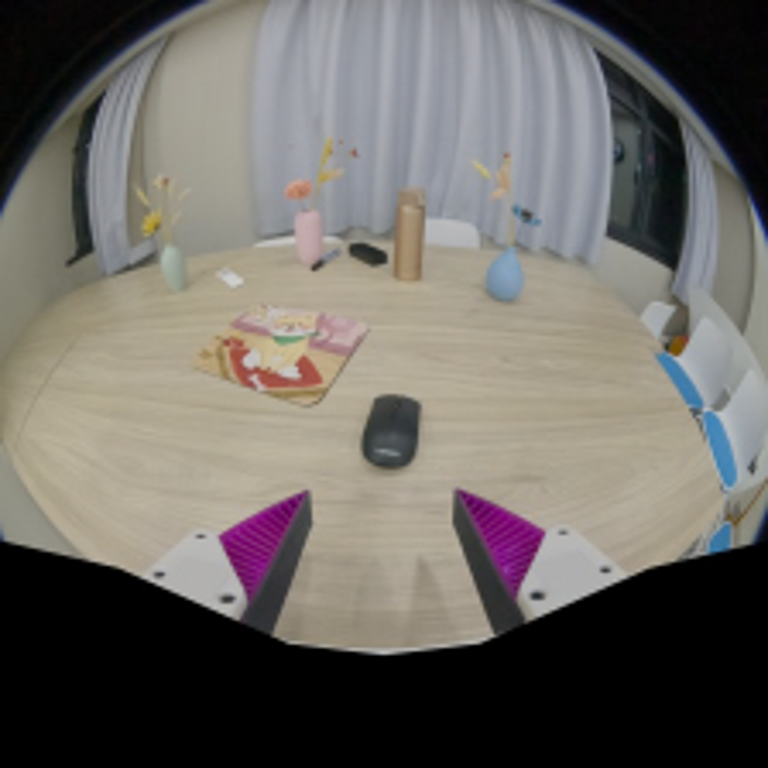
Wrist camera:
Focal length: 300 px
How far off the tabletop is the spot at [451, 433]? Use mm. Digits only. 0
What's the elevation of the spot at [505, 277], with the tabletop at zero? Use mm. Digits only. 66
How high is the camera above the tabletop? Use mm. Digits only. 286
